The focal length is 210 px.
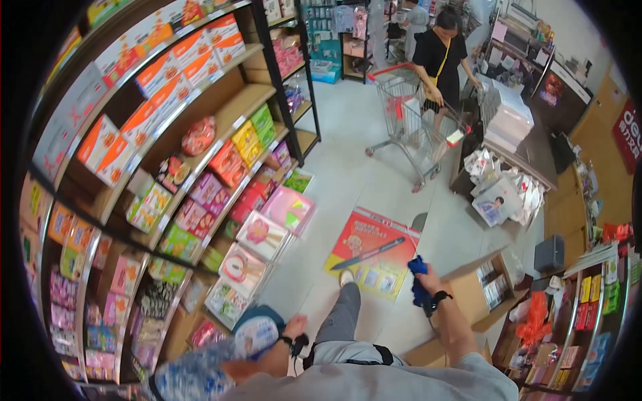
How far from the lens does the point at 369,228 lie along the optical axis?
5.021 ft

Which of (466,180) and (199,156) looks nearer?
(199,156)

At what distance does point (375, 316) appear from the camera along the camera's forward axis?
4.121 ft

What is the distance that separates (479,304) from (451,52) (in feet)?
4.993

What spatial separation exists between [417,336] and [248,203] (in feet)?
4.763

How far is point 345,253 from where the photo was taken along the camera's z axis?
4.780 feet

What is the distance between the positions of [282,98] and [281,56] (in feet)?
0.916

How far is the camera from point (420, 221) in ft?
4.893

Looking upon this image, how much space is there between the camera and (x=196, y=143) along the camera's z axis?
79.6cm

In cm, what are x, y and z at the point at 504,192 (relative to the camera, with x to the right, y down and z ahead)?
(115.5, -9.8, 105.7)

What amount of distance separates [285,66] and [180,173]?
849 mm

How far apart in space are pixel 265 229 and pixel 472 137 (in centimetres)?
194.9

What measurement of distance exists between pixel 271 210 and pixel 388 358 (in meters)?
1.273

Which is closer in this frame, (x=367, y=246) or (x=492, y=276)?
(x=492, y=276)

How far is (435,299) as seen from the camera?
1.755 ft

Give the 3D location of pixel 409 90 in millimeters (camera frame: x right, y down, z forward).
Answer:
(533, -830, 1240)

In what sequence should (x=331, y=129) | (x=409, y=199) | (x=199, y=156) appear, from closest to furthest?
(x=199, y=156), (x=409, y=199), (x=331, y=129)

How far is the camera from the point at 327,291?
50.99 inches

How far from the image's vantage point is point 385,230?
4.891ft

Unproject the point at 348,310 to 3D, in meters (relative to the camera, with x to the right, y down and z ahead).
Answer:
(0.064, 0.501, 0.900)

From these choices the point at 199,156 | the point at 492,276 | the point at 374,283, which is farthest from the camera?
the point at 374,283

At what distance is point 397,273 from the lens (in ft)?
4.440

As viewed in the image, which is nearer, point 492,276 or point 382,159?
point 492,276
